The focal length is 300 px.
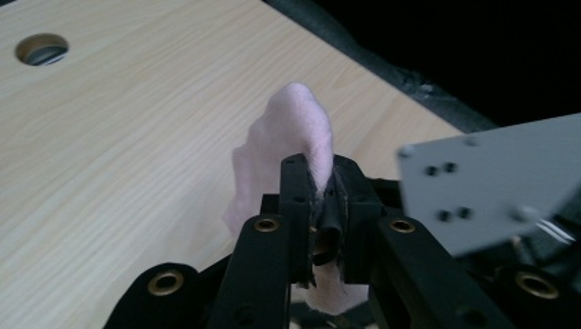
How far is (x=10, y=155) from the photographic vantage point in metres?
0.261

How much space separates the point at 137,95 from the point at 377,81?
0.933 ft

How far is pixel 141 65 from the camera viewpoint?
1.088 ft

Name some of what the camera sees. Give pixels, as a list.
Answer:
- pale pink sock (291, 135)

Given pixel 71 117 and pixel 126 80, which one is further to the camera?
pixel 126 80

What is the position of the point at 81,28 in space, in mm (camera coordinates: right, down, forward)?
(-243, -159, 342)

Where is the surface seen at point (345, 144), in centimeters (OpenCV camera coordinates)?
(6.1, -2.2, 32.7)

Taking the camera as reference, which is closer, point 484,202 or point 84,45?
point 484,202

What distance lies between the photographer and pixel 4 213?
0.239 meters

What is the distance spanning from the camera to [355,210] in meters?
0.079

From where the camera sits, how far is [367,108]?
359 millimetres

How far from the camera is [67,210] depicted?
0.248 meters

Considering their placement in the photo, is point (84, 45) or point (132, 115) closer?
point (132, 115)

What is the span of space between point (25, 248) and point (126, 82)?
17.9cm

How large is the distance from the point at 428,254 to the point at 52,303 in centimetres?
26.8

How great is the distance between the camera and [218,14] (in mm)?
390

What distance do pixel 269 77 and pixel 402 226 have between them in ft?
1.015

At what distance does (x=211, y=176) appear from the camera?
0.284 m
